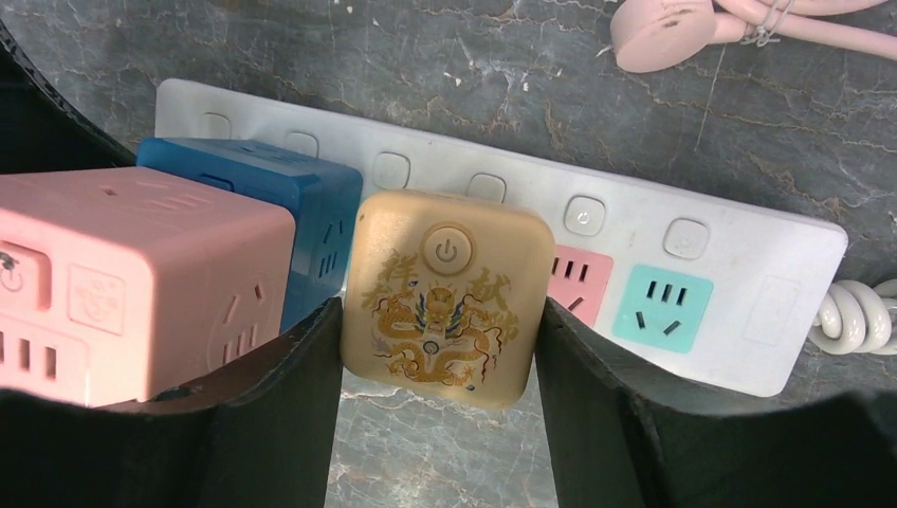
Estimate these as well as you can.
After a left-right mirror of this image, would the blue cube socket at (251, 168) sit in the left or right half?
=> right
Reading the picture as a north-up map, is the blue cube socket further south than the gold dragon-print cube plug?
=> no
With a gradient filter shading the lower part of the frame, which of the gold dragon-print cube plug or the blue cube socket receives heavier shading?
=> the gold dragon-print cube plug
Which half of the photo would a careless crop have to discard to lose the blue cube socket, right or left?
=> left
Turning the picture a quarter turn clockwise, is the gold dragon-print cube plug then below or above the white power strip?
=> above
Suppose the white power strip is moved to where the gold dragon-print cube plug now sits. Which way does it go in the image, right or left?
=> left
